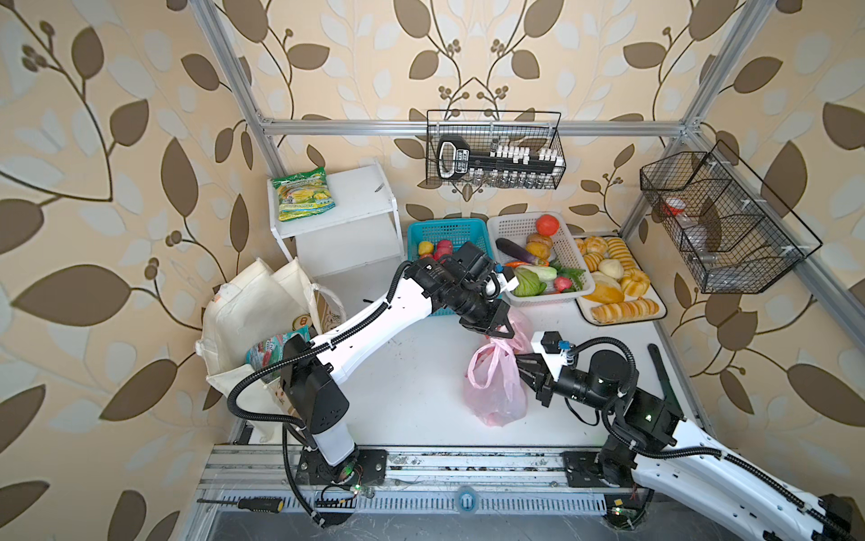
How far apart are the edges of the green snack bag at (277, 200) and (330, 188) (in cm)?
12.9
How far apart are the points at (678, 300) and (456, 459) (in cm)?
78.9
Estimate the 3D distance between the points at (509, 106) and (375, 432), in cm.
93.6
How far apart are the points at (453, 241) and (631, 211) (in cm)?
63.5
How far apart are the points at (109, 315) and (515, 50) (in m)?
0.972
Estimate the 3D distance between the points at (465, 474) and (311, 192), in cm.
75.6
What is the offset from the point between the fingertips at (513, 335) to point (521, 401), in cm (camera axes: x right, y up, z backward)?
1.6, -13.5, 0.7
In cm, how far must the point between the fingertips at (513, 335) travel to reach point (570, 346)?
14.4
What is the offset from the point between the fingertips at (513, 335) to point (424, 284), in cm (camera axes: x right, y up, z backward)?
-17.5, 11.6, 17.2
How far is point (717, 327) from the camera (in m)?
0.845
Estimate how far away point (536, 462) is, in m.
0.761
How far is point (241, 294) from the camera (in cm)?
77.1
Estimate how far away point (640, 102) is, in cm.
89.7
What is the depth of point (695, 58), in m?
0.812
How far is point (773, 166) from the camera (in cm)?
70.2
